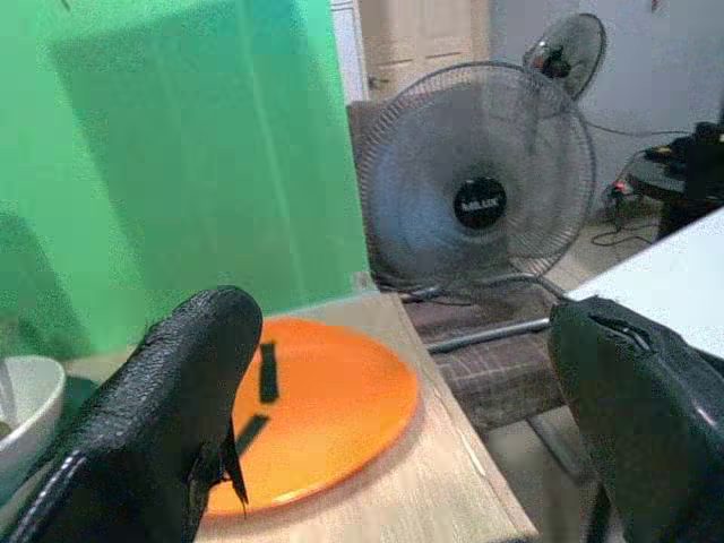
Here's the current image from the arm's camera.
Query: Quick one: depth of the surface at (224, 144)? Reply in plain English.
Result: The distance from the camera to the surface at (224, 144) is 479 mm.
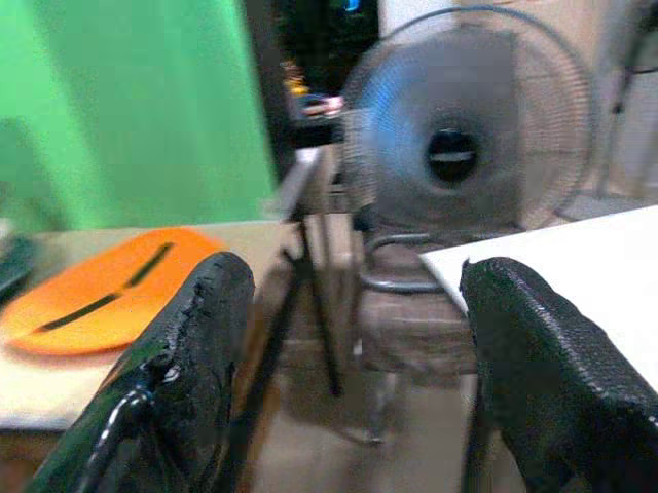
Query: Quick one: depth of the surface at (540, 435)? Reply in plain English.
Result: The distance from the camera to the surface at (540, 435) is 69 mm.
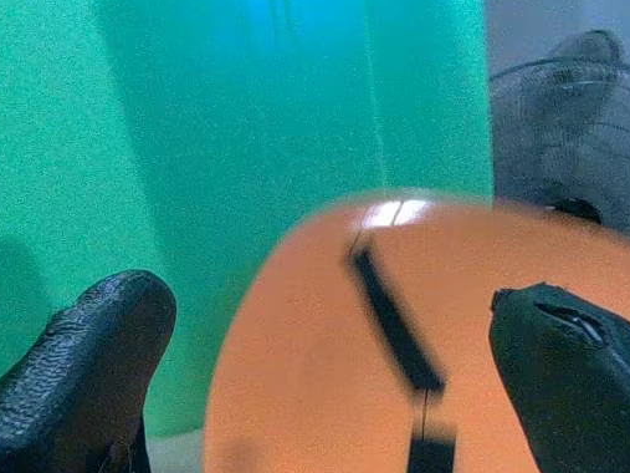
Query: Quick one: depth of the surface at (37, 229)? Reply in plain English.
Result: The distance from the camera to the surface at (37, 229) is 328 mm.
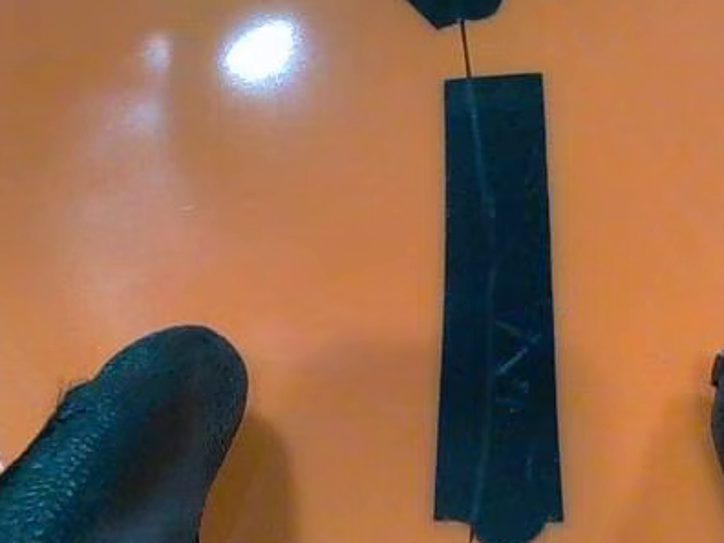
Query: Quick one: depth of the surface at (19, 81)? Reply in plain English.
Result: The distance from the camera to the surface at (19, 81) is 147 mm.
